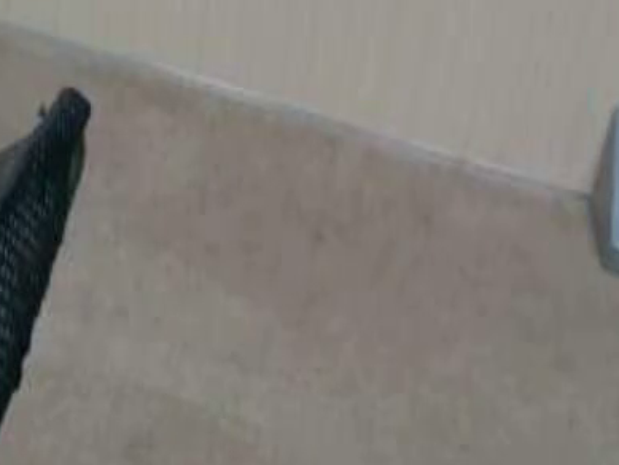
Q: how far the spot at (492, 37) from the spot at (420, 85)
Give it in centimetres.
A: 10 cm
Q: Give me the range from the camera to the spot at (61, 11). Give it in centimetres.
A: 104 cm
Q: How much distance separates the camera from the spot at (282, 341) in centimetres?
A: 73 cm
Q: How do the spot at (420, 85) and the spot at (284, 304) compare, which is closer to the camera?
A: the spot at (284, 304)
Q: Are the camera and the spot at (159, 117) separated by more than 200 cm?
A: no
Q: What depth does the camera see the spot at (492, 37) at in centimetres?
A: 99 cm
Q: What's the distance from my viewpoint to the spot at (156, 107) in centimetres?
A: 99 cm
